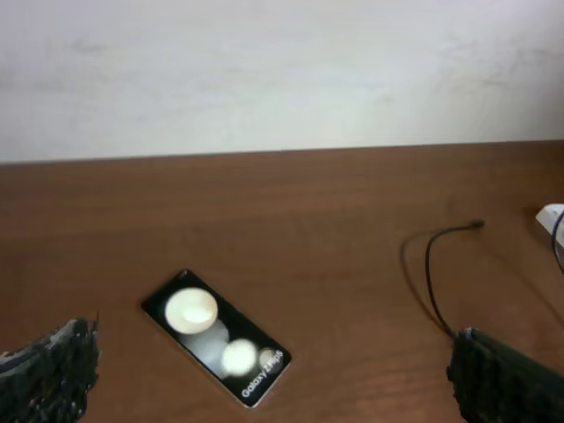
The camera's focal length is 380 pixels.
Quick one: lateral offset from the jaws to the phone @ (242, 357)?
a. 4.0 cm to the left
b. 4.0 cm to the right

a. 4.0 cm to the left

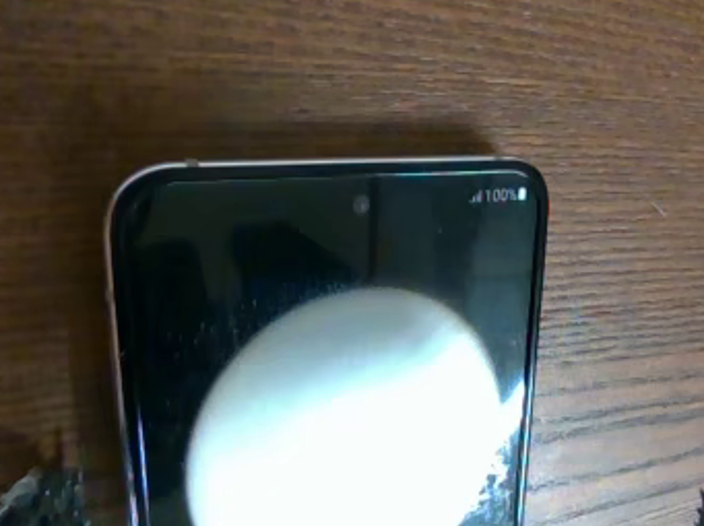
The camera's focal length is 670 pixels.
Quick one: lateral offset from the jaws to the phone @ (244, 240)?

2.0 cm to the left

